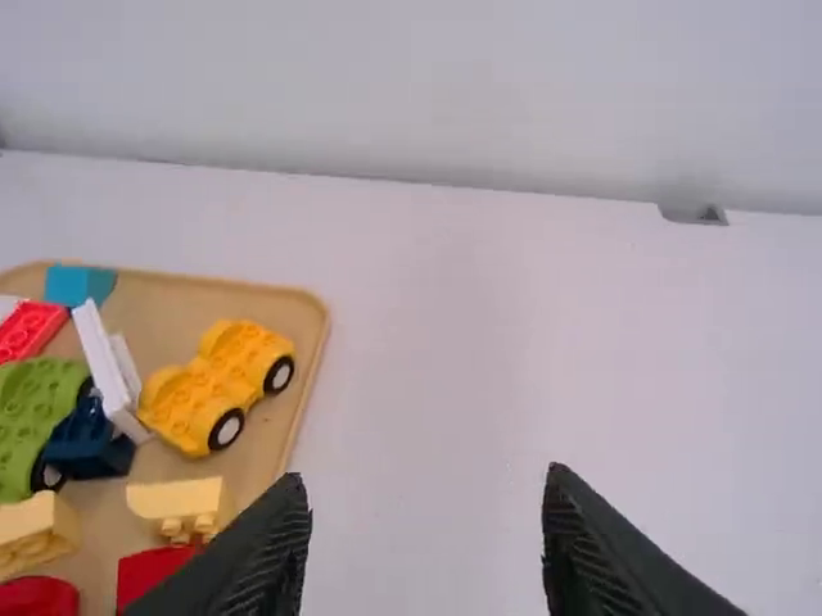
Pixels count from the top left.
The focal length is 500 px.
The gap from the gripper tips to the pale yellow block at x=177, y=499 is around 21.2 cm.
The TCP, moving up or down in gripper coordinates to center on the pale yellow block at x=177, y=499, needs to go 12.5 cm down.
